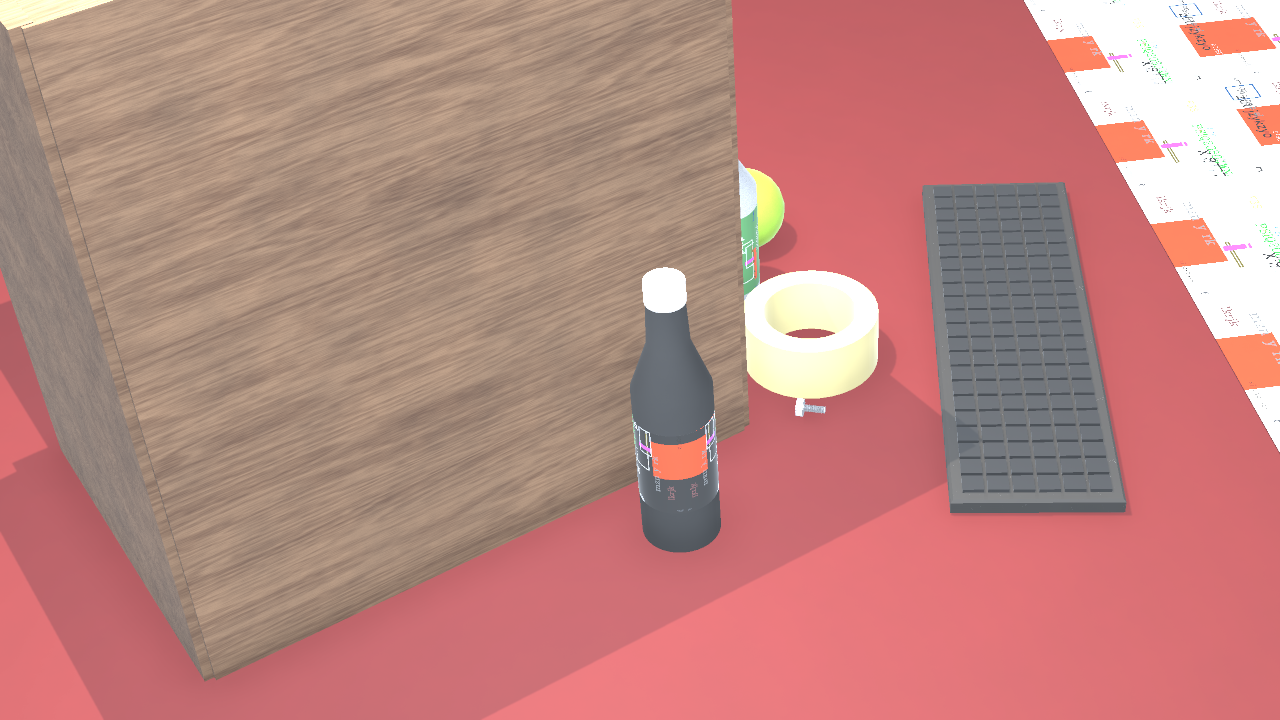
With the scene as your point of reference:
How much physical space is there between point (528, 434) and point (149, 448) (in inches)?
11.63

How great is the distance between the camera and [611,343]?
1429 mm

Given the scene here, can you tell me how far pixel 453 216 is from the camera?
128.8cm

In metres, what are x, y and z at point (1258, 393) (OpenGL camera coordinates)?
(0.875, -0.047, -2.739)

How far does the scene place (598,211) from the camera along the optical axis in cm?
135.6

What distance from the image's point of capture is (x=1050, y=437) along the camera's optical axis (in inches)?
59.15

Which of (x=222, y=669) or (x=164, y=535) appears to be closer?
(x=164, y=535)

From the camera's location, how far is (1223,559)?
4.628 ft

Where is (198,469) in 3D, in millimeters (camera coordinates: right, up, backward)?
(-292, -72, -1279)

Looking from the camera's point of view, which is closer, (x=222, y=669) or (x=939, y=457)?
(x=222, y=669)

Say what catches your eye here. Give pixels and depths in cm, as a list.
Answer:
- keyboard (1017, 354): 159.0 cm

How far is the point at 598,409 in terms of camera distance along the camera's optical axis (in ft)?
4.78

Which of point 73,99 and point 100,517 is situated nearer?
point 73,99

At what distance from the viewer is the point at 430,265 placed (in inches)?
51.13

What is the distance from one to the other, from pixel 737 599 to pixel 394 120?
1.440 ft

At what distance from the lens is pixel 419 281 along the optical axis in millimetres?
1301

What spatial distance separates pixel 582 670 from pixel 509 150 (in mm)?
370

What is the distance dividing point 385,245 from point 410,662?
1.027 ft
